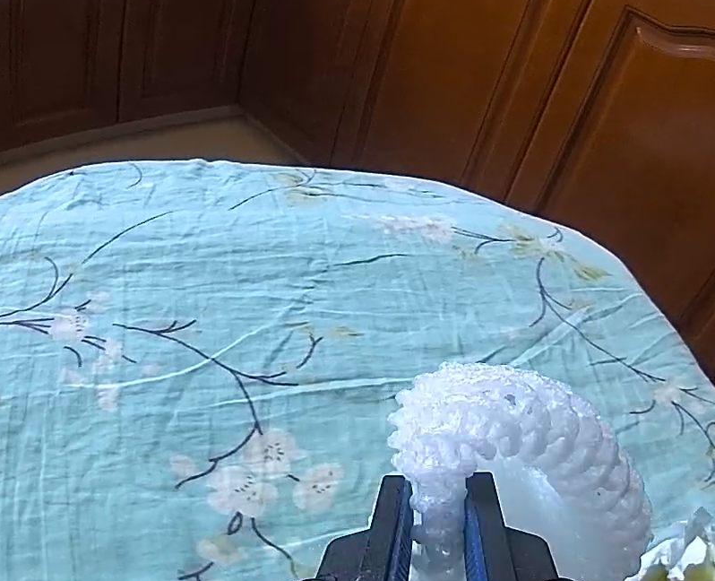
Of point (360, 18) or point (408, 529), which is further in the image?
point (360, 18)

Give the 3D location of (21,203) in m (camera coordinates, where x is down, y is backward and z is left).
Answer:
(-0.081, -0.410, 0.290)

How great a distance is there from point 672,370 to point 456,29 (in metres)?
0.76

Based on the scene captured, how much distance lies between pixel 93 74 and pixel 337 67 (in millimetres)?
605

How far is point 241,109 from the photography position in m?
1.50

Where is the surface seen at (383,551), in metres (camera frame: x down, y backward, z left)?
(0.045, -0.088, -0.004)

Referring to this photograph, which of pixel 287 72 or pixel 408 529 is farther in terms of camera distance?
pixel 287 72

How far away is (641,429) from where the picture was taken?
0.27 metres

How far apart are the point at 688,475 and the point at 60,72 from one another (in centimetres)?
139.7

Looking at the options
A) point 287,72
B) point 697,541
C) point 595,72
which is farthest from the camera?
point 287,72

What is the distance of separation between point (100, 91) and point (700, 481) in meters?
1.42

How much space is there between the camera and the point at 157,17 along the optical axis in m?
1.18

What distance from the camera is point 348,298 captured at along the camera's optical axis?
1.010ft

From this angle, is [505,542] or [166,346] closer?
[505,542]

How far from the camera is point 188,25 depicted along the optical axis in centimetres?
125.2

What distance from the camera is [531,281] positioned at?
356mm

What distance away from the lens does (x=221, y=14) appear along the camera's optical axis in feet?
4.20

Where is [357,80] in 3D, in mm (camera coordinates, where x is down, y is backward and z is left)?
(-441, -1104, 8)

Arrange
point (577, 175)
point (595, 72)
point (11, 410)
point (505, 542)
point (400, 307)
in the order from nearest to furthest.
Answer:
1. point (505, 542)
2. point (11, 410)
3. point (400, 307)
4. point (595, 72)
5. point (577, 175)

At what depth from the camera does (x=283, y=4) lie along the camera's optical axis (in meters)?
1.23

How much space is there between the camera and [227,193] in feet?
1.50

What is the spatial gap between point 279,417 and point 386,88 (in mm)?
933
